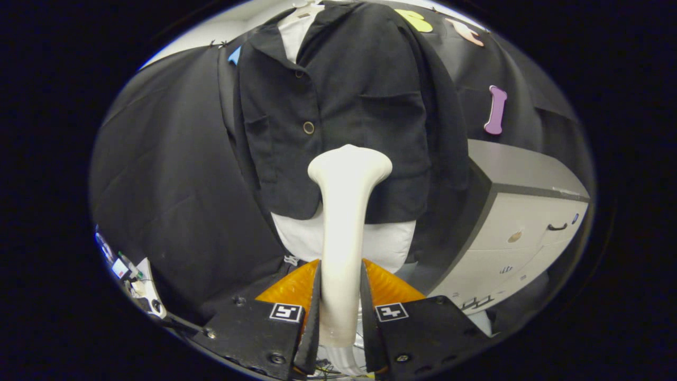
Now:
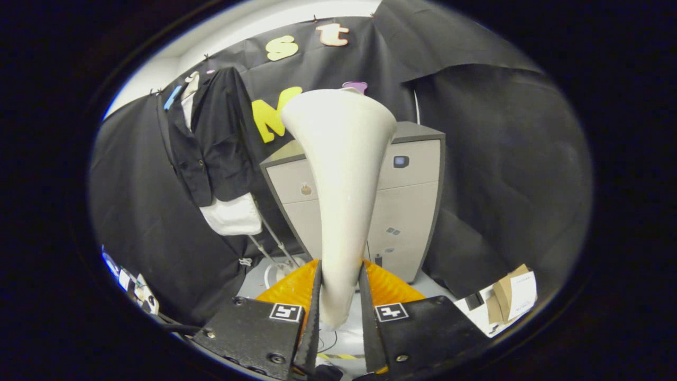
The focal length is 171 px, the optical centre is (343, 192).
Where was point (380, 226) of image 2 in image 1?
hidden
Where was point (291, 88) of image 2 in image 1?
hidden
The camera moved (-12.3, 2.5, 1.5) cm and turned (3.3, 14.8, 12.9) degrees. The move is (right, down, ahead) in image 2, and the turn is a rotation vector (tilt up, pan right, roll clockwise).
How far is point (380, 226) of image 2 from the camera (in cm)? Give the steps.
Match in image 1: hidden, so can't triangulate
Depth by eye: about 31.5 cm
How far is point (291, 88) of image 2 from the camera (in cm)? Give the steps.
Match in image 1: hidden, so can't triangulate
Depth by eye: about 53.0 cm
